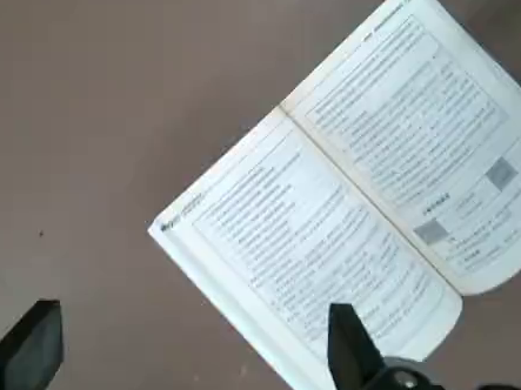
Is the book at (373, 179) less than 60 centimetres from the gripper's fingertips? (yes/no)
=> Yes
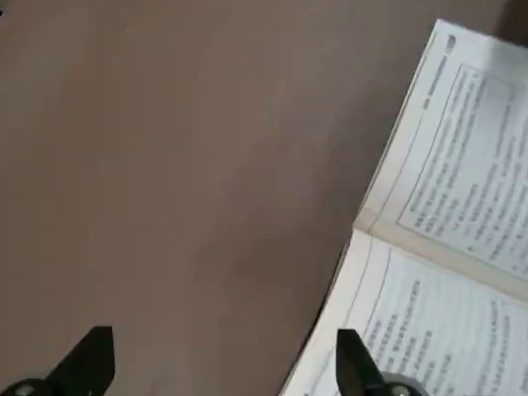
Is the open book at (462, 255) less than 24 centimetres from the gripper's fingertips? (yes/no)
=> Yes
